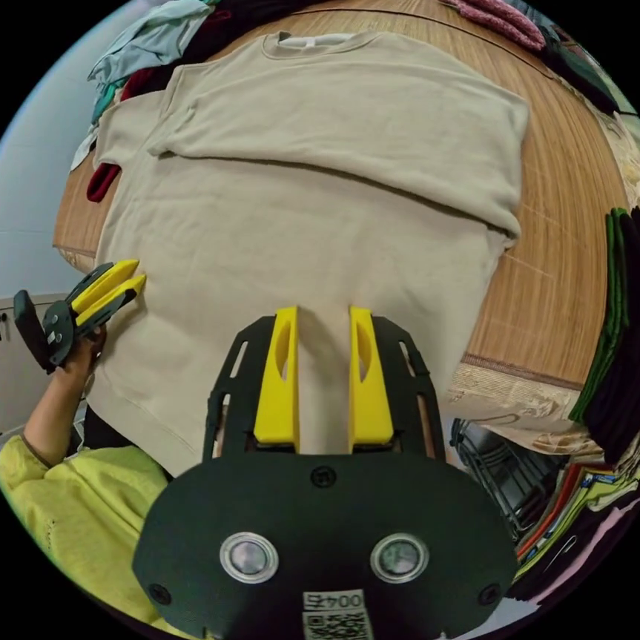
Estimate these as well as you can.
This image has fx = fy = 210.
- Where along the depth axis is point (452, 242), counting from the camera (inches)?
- Close to 7.1 in.
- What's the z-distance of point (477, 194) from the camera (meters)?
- Estimated at 0.153 m.
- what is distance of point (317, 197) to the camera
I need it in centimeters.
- It's 21.0 cm away.
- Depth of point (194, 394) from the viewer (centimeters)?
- Roughly 27.5 cm.
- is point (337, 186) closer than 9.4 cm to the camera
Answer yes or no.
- No
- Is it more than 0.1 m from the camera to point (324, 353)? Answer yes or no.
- Yes
